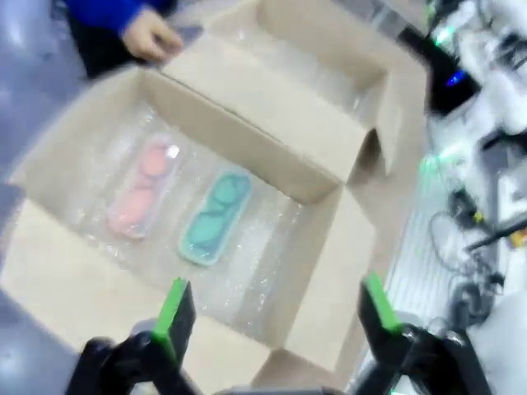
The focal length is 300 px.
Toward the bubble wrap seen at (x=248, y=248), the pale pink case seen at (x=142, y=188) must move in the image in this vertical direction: down.
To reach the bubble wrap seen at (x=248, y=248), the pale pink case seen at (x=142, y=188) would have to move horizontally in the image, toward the right.
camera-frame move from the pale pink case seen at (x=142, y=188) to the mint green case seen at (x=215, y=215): 0.115 metres right, 0.041 metres down and 0.000 metres back
